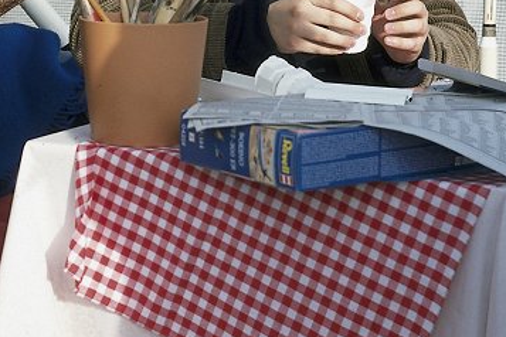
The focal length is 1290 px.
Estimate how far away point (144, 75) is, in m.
1.619
